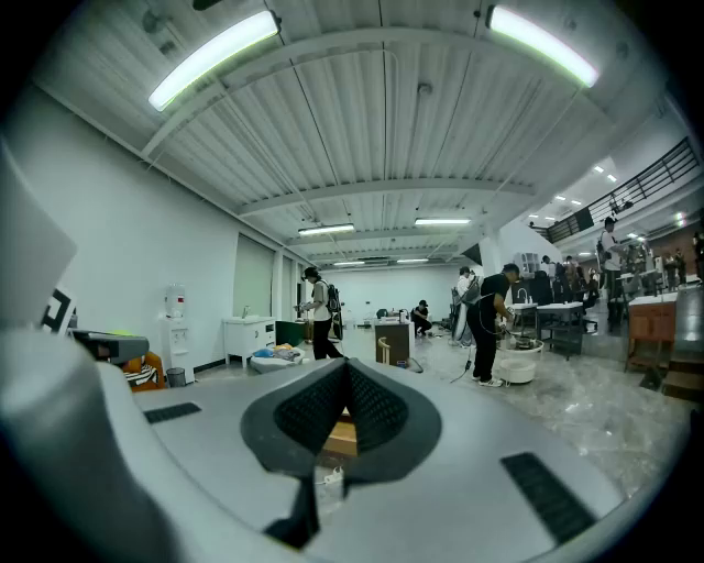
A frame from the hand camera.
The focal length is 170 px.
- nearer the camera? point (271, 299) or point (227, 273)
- Point (227, 273)
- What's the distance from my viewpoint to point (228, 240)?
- Around 274 cm
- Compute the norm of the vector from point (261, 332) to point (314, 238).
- Around 276 cm
